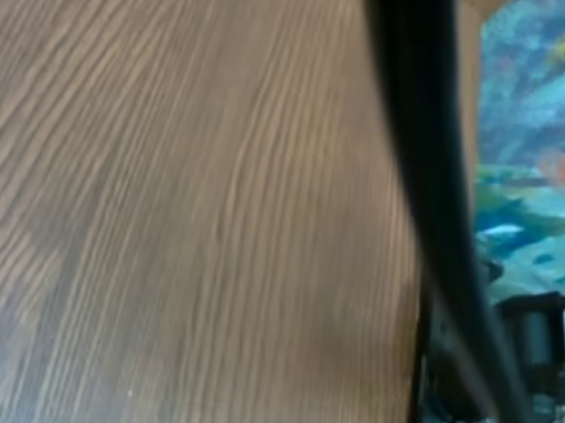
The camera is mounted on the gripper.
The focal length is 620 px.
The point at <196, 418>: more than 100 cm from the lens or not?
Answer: No
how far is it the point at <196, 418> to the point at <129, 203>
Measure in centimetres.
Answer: Between the point at <196, 418> and the point at <129, 203>, the distance is 16.7 cm.
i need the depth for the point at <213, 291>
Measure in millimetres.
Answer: The camera sees the point at <213, 291> at a depth of 496 mm.
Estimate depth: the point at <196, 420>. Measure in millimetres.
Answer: The point at <196, 420> sits 447 mm from the camera.
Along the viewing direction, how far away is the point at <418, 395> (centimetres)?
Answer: Along the camera's viewing axis, the point at <418, 395> is 52.2 cm out.
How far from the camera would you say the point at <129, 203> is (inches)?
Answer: The estimated depth of the point at <129, 203> from the camera is 19.7 in.
